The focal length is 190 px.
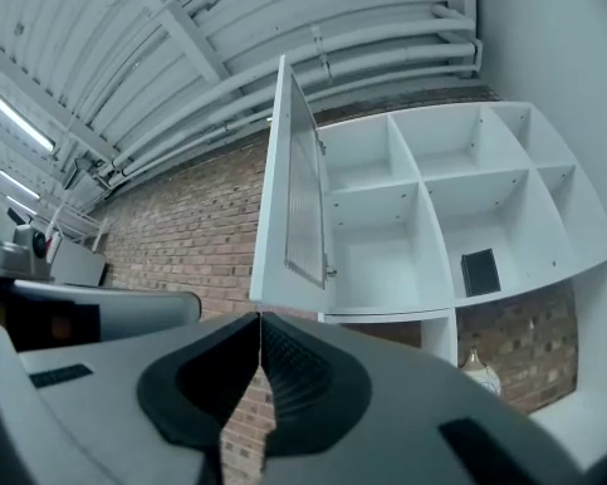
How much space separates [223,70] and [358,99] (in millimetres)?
1041

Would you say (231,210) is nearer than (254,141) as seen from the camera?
Yes

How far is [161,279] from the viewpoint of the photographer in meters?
1.015

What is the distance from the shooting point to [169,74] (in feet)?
3.193

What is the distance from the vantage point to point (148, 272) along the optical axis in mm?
1074

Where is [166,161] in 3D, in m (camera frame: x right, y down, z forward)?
(-1.532, -0.912, 1.668)

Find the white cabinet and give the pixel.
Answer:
(455,189)

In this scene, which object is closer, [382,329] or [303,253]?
[303,253]

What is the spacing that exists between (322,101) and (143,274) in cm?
180.5

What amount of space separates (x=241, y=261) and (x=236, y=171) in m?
0.675

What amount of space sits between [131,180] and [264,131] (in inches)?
87.60

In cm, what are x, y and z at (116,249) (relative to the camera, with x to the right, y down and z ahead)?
(-186.4, 12.3, 135.4)

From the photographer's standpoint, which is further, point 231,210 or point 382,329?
point 231,210

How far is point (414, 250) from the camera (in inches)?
23.74

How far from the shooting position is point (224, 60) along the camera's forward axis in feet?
3.260

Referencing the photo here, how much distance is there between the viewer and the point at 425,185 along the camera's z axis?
482 mm

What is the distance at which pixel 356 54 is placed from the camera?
89.1 cm

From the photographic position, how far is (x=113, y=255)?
1.329 meters
